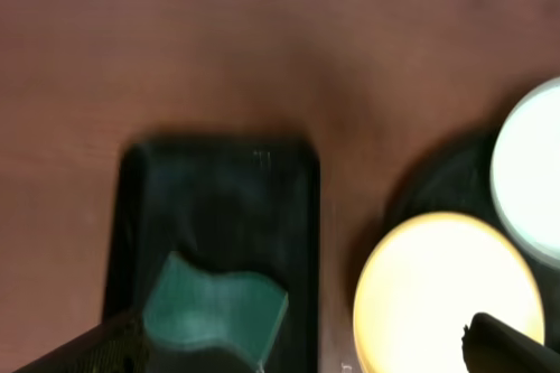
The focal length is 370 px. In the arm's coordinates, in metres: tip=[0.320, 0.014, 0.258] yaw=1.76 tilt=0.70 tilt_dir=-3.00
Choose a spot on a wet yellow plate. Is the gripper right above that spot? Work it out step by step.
Wet yellow plate: at (446, 272)
Where the gripper would land: (291, 302)
Offset right in the image: about 0.149 m
Offset up in the image: about 0.029 m
Image right, in the arm's axes = (cos(yaw), sin(yaw)) = (cos(1.76), sin(1.76)) = (-0.188, 0.982)
Image up, in the arm's axes = (-sin(yaw), cos(yaw)) = (-0.982, -0.188)
Move = offset right * image right + offset up * image up = 0.149 * (-0.188, 0.982) + 0.029 * (-0.982, -0.188) = (-0.056, 0.141) m
Target = tip + move = (0.320, 0.014) + (-0.056, 0.141) = (0.264, 0.155) m
Length of the move = sqrt((-0.056)^2 + 0.141^2) = 0.152 m
Lined up (within 0.02 m)? 0.152 >= 0.02, so no
